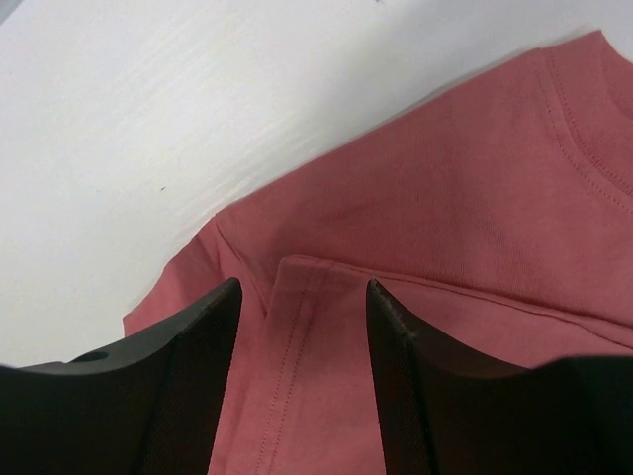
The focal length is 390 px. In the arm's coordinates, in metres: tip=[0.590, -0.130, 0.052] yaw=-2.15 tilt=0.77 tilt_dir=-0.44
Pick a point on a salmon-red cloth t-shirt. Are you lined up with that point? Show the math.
Salmon-red cloth t-shirt: pixel (485, 205)
Spot straight below the gripper: (313, 269)
Error right in the image: about 0.075 m
Error up in the image: about 0.030 m
Image right, in the arm's axes = (cos(yaw), sin(yaw)) = (cos(-2.15), sin(-2.15)) = (-0.547, -0.837)
Image up, in the arm's axes = (-sin(yaw), cos(yaw)) = (0.837, -0.547)
Move = error right * image right + error up * image up = 0.075 * (-0.547, -0.837) + 0.030 * (0.837, -0.547) = (-0.016, -0.079) m
New position = tip + move = (0.590, -0.130) + (-0.016, -0.079) = (0.574, -0.209) m
Length of the move = sqrt((-0.016)^2 + (-0.079)^2) = 0.081 m
Lined up (within 0.02 m)? 0.081 >= 0.02, so no
